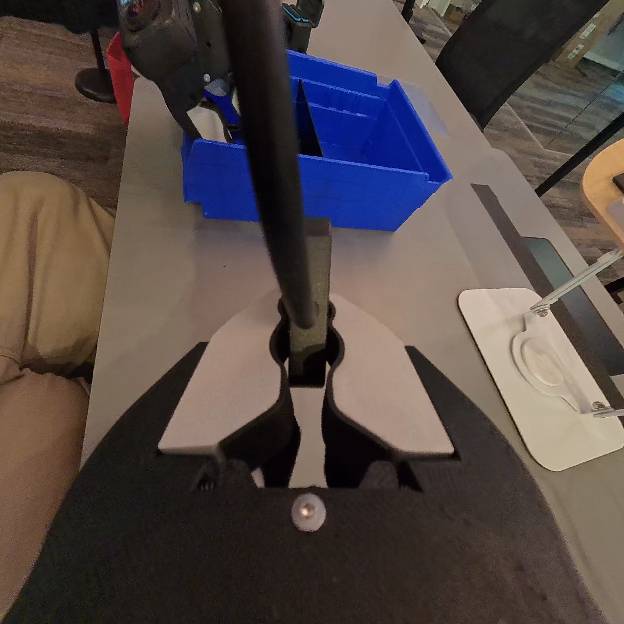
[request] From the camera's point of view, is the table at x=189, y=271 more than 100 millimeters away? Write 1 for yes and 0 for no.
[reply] 1
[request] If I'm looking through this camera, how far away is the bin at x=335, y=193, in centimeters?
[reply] 32.7 centimeters
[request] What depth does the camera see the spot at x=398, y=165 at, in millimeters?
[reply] 411 millimeters
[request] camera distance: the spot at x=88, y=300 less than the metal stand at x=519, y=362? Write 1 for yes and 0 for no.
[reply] 1
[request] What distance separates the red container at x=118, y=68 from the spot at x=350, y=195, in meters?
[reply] 1.400 meters
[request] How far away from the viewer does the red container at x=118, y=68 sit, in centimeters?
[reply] 112.7 centimeters
